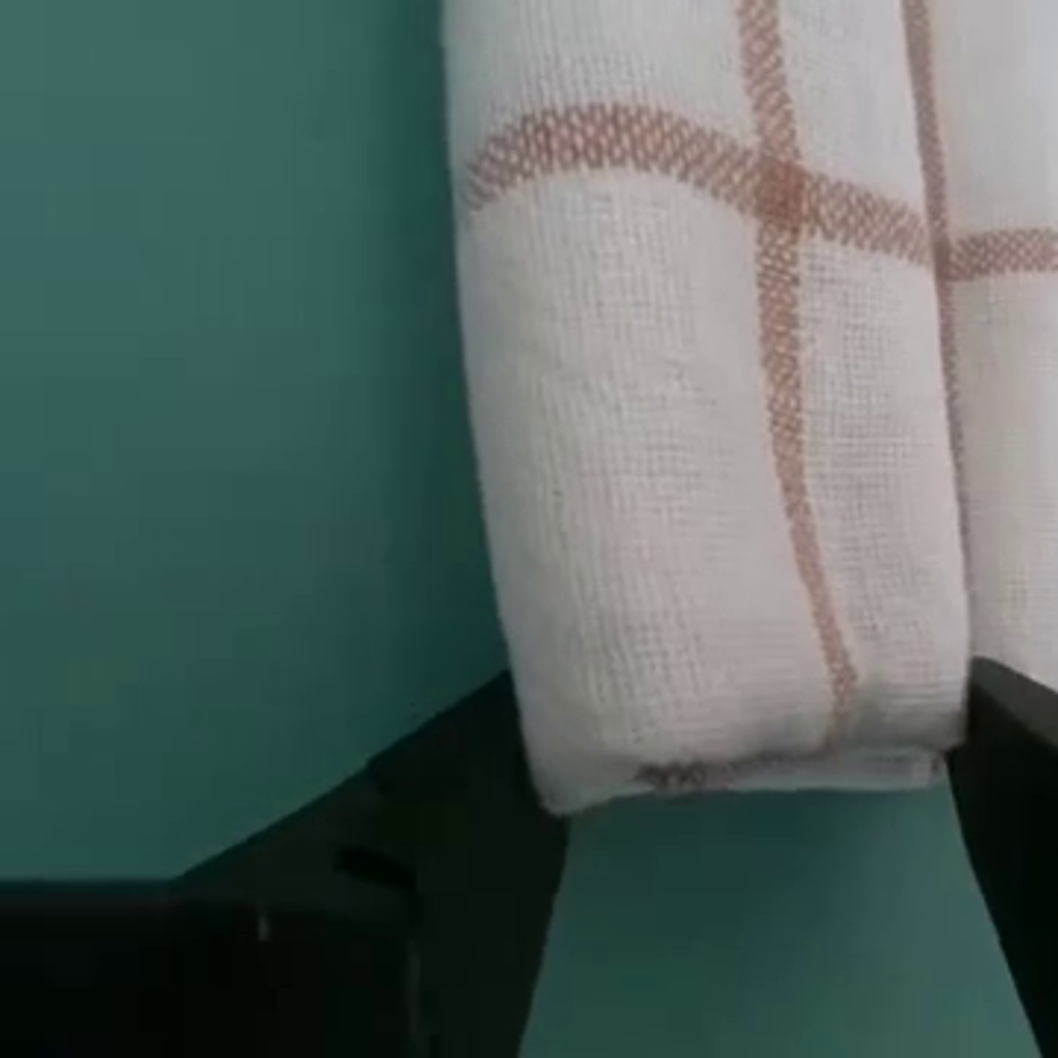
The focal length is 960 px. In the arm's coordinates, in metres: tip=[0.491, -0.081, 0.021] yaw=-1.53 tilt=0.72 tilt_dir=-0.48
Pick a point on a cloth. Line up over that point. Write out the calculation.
Cloth: at (1030, 312)
Spot straight below the gripper: (755, 695)
Error right in the picture ≈ 0.041 m
Error up in the picture ≈ 0.053 m
Picture right, in the arm's axes = (cos(yaw), sin(yaw)) = (cos(-1.53), sin(-1.53)) = (0.041, -0.999)
Picture up, in the arm's axes = (-sin(yaw), cos(yaw)) = (0.999, 0.041)
Move = error right × picture right + error up × picture up = 0.041 × (0.041, -0.999) + 0.053 × (0.999, 0.041) = (0.055, -0.039) m
Target = tip + move = (0.491, -0.081) + (0.055, -0.039) = (0.546, -0.120) m
Length of the move = √(0.055² + (-0.039)²) = 0.067 m
Lined up already (within 0.02 m)? 0.067 ≥ 0.02, so no
